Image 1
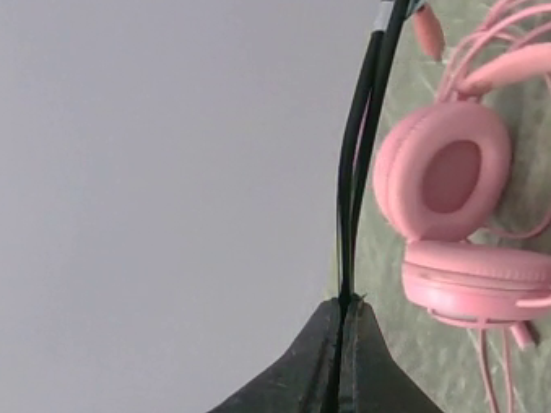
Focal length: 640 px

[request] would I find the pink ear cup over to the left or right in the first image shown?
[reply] right
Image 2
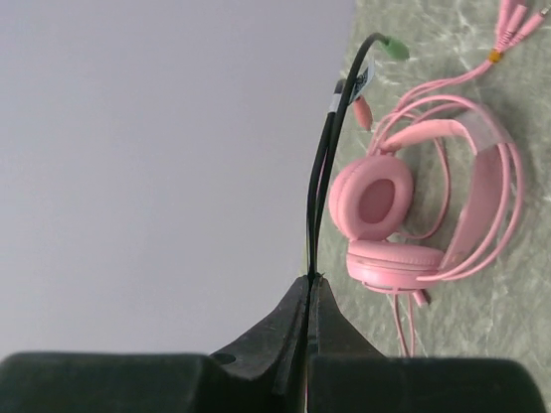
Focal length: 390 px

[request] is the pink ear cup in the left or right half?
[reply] right
